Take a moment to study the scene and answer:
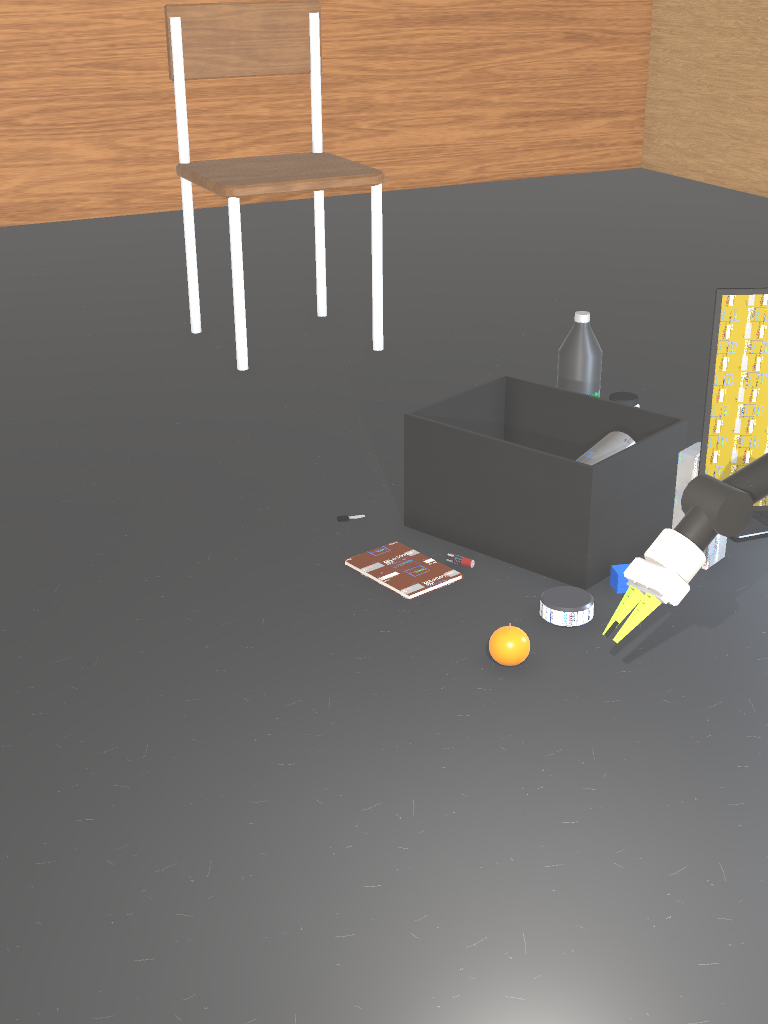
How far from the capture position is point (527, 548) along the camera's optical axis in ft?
7.27

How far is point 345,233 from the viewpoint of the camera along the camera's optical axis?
15.755 feet

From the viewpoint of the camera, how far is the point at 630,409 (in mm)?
2338

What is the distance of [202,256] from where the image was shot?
4.47 meters

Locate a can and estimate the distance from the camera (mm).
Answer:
(566, 606), 2032 mm

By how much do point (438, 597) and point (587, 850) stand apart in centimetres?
66.9

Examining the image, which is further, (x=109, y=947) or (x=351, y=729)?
(x=351, y=729)

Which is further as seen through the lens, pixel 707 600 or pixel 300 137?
pixel 300 137

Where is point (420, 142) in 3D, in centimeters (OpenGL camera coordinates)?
(15.8, 159.5, -559.1)

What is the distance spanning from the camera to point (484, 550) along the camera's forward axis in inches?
89.92

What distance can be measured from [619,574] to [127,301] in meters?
2.25

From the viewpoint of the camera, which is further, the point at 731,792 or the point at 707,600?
the point at 707,600

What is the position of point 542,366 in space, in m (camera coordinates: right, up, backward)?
(0.403, 0.369, -3.290)

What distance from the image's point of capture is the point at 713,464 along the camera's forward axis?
210.9cm

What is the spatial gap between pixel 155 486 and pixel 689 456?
1.05 m

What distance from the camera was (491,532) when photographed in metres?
2.26

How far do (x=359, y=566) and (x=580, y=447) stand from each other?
0.51m

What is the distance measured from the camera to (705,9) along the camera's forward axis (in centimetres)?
552.9
